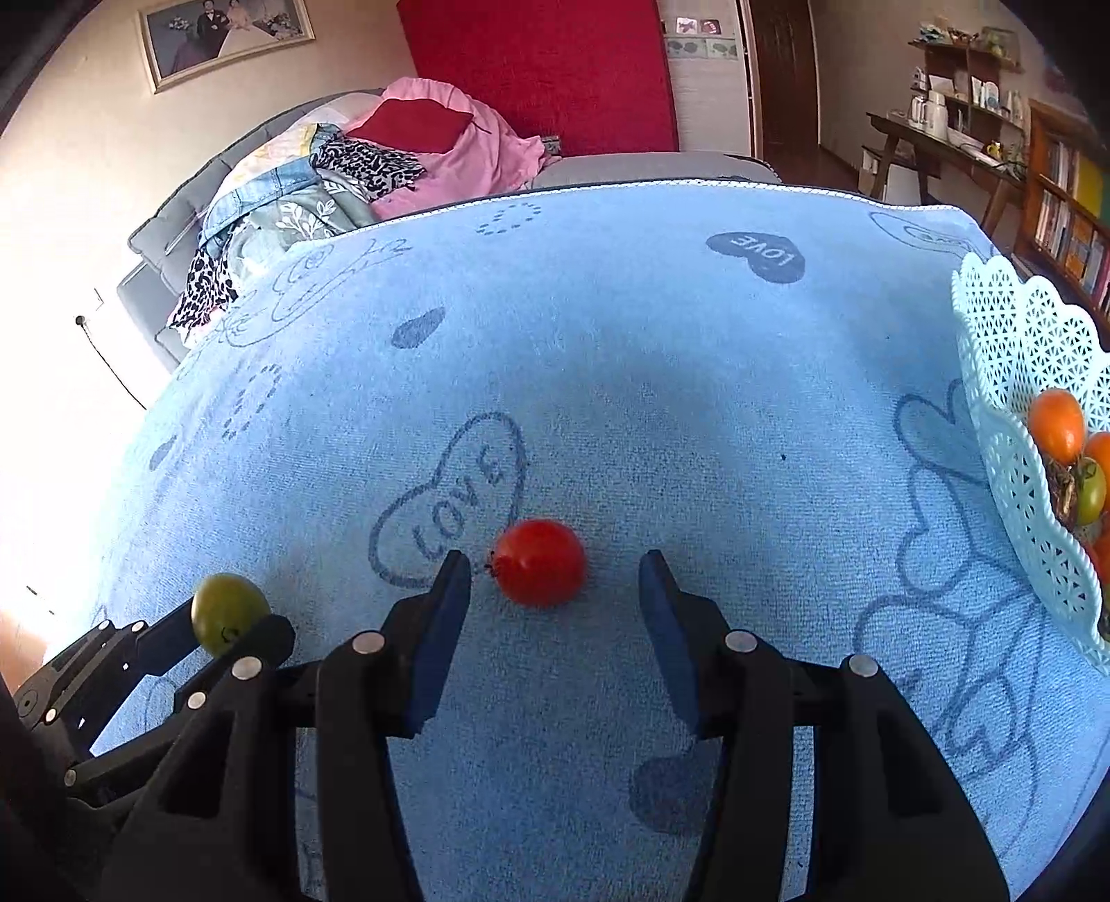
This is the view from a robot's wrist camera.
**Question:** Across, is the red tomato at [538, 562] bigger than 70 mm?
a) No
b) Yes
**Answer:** a

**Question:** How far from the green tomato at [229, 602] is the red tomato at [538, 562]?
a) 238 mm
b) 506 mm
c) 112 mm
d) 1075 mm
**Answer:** c

